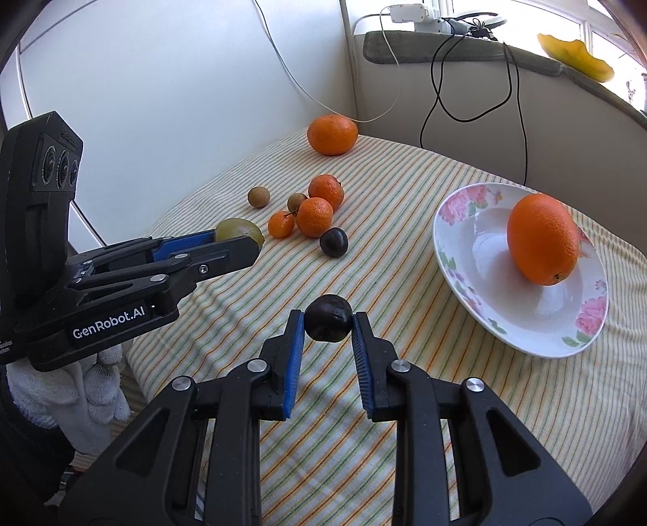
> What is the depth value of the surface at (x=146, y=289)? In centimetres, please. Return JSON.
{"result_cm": 6.9}
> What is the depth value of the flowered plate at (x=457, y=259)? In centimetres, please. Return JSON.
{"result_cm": 16.3}
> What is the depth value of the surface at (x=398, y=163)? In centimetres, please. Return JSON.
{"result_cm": 29.6}
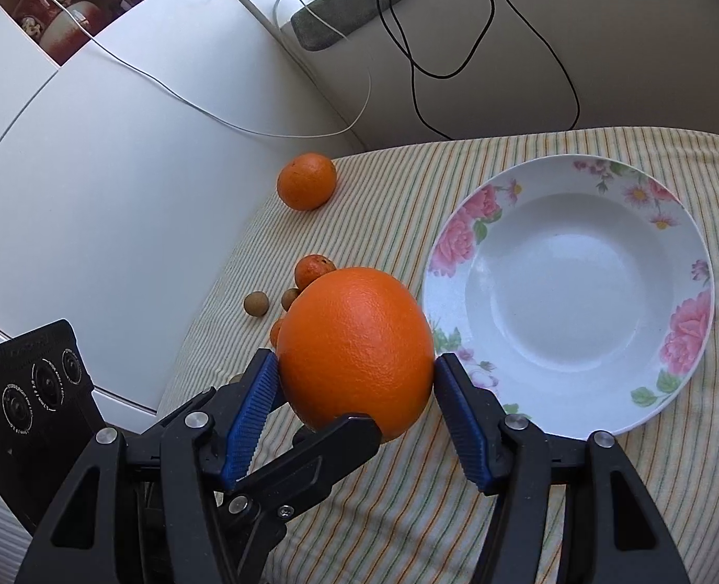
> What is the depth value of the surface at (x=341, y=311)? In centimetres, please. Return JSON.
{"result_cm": 10.1}
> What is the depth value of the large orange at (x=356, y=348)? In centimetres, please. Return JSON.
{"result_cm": 9.5}
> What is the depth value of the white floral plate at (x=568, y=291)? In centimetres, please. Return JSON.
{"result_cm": 16.0}
